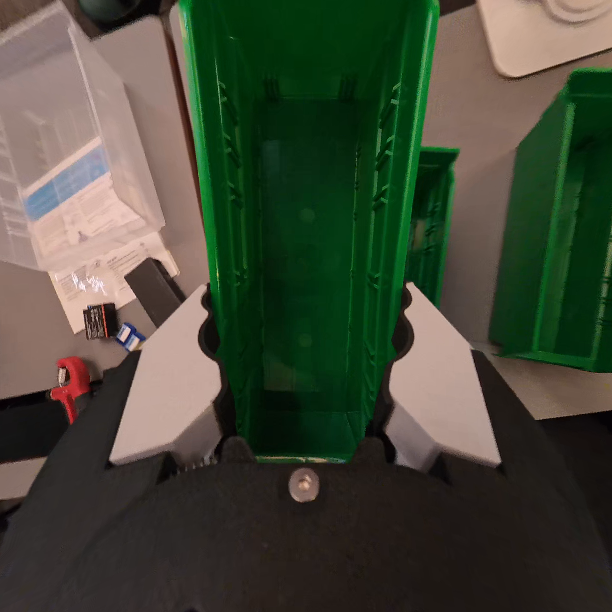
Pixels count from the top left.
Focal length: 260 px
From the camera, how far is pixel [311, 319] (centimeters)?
Pixel [311, 319] sits about 21.0cm away.
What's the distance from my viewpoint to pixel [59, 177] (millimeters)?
Roughly 450mm.
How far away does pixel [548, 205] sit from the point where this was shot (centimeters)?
25.9cm from the camera.
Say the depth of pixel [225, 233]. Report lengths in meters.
Depth: 0.131m.
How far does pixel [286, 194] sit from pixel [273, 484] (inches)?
It's about 7.4in.
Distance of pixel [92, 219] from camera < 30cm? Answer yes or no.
no
